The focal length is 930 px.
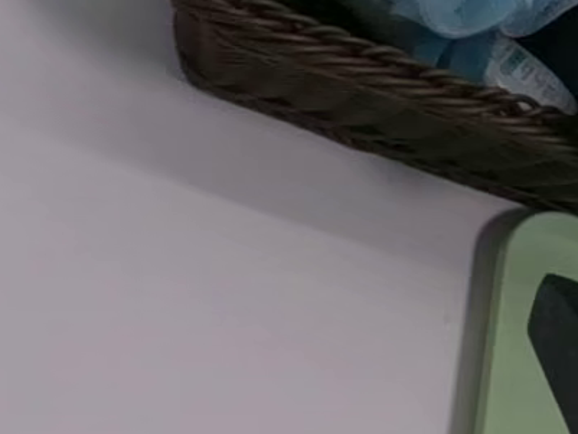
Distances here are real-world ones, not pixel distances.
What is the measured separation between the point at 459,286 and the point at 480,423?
6.6 centimetres

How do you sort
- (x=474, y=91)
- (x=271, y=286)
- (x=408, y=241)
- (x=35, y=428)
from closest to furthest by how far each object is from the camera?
(x=35, y=428) < (x=474, y=91) < (x=271, y=286) < (x=408, y=241)

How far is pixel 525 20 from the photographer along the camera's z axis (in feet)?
1.376

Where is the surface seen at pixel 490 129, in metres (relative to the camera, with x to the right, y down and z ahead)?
(0.076, -0.033, 0.389)

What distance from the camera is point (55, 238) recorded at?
38.7 cm

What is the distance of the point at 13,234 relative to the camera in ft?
1.249

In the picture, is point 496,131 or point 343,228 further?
point 343,228

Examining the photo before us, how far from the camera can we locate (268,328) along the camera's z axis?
40.5 centimetres

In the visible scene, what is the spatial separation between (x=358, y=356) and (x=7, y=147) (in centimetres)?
17.8

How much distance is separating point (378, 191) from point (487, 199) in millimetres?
57

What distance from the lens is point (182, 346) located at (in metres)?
0.387

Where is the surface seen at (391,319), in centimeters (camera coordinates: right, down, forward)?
(4.4, 4.6, 42.9)

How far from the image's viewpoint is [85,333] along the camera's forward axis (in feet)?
1.226

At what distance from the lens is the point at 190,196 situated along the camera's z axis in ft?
1.374

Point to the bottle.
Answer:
[531,81]

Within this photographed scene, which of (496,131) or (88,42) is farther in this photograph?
(88,42)

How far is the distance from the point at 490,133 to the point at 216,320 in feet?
0.432

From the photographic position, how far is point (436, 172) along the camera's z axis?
1.533ft
